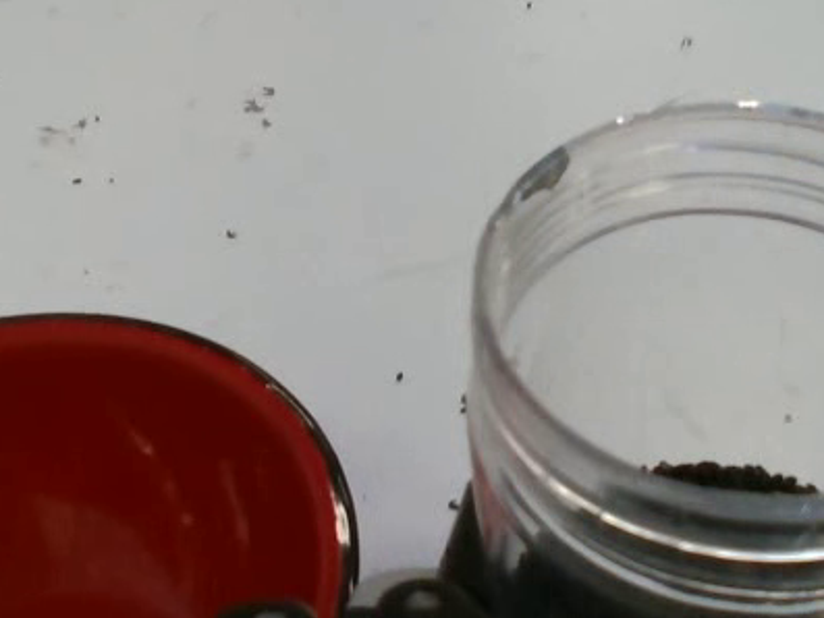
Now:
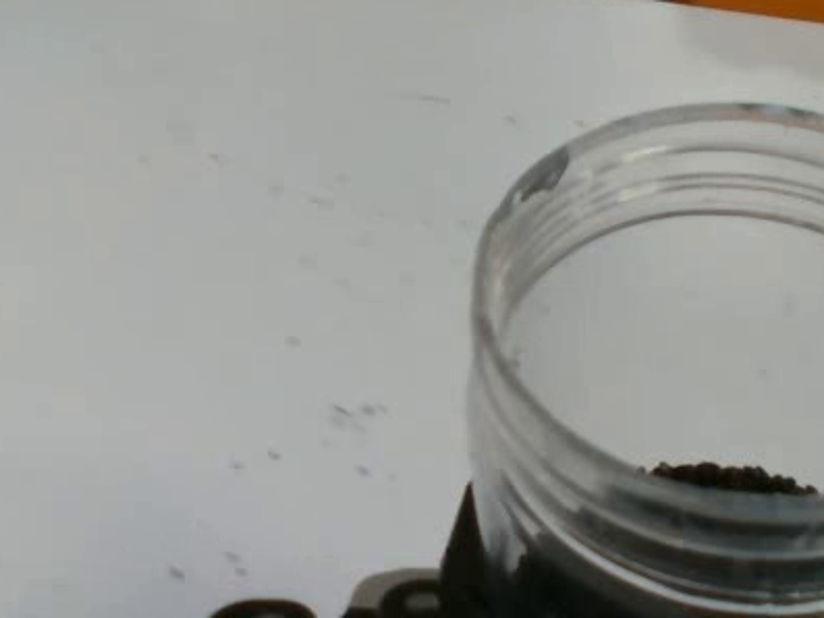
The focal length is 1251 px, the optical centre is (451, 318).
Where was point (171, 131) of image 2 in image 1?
out of view
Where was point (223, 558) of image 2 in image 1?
out of view
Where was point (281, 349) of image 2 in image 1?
out of view
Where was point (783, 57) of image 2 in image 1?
out of view
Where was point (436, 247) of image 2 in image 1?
out of view
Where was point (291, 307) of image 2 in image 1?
out of view
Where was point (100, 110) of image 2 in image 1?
out of view
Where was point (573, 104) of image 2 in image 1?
out of view
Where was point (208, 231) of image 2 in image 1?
out of view
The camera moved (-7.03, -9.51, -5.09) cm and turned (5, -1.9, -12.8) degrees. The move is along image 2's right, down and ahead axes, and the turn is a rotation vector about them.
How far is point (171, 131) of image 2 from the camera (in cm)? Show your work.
In image 1: out of view, so can't triangulate
Depth by eye ≈ 66.3 cm
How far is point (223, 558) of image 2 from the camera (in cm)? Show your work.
In image 1: out of view, so can't triangulate
Depth by eye ≈ 45.9 cm
